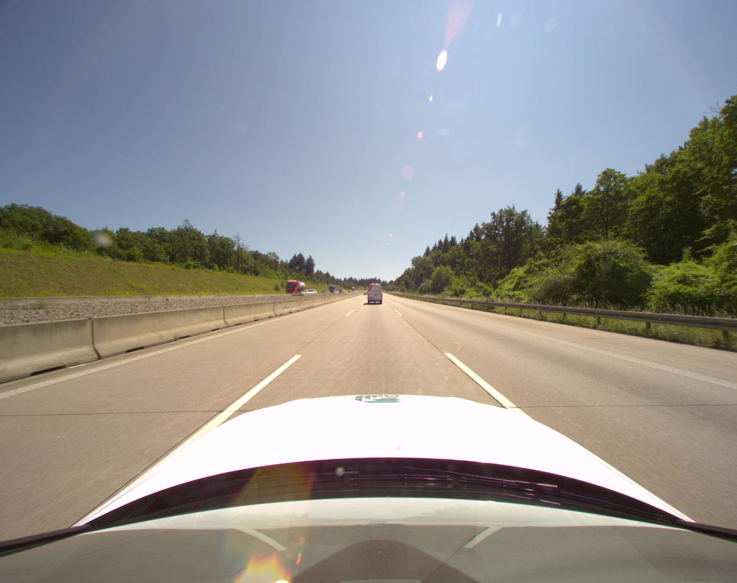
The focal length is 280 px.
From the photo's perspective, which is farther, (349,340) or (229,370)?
(349,340)

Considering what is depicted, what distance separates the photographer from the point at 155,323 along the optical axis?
8.74 meters

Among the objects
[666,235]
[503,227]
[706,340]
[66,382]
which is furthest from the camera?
[503,227]

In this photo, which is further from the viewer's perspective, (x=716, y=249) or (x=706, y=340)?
(x=716, y=249)

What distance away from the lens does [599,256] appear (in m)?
15.4

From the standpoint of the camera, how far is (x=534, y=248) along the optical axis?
2189 inches

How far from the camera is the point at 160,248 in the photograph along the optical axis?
3057 inches

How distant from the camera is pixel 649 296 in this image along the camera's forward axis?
12305mm

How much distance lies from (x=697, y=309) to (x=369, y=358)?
45.9ft

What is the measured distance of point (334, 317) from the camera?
16967mm

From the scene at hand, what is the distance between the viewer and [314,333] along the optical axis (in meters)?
10.6

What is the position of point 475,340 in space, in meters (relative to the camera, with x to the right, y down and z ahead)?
(3.22, 1.56, 8.73)

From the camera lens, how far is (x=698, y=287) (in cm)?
1095

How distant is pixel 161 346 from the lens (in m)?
8.36

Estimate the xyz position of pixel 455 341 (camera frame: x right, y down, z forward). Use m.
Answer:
(2.50, 1.55, 8.41)

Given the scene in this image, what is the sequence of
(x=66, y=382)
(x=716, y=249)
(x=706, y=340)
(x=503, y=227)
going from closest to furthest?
(x=66, y=382)
(x=706, y=340)
(x=716, y=249)
(x=503, y=227)

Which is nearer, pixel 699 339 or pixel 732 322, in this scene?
pixel 732 322

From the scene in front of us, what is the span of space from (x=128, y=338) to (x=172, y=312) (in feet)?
6.04

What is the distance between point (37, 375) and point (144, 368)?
1813mm

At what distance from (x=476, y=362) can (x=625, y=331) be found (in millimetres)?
7557

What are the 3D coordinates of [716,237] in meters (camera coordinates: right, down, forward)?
(30.18, -4.58, 24.29)

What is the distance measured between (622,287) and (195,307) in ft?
71.1

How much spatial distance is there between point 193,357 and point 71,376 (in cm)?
200
